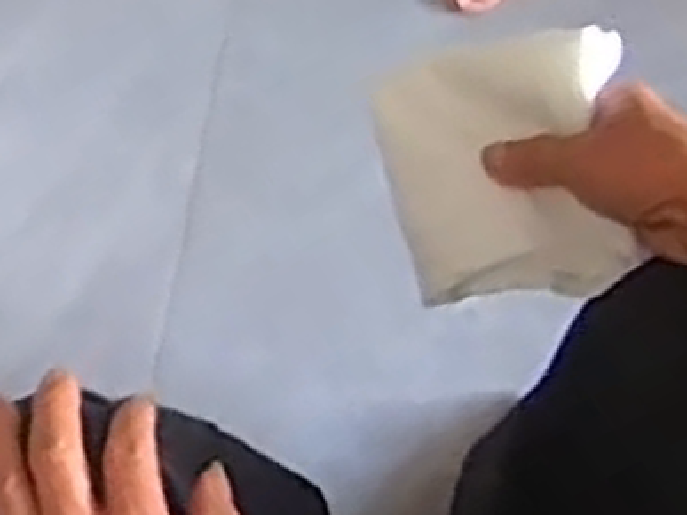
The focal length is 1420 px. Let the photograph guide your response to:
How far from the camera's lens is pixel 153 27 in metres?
1.120

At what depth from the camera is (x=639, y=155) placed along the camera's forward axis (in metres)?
0.630

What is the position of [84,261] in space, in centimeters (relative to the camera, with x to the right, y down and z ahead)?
(-20.0, 0.4, 108.9)

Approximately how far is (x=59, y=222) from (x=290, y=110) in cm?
20.2

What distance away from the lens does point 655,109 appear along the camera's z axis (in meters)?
0.640

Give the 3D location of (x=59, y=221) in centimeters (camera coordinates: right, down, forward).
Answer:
(-22.0, -2.8, 108.9)

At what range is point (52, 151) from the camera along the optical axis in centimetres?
109.3

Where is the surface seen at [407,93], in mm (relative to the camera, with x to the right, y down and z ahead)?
(32, -83, 716)

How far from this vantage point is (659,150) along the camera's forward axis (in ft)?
2.050

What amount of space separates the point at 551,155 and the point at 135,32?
53.6cm

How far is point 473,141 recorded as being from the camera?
0.709 metres

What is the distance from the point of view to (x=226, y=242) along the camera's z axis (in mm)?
1104

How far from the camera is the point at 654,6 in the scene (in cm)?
118.3

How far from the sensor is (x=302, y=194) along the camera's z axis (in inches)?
43.98
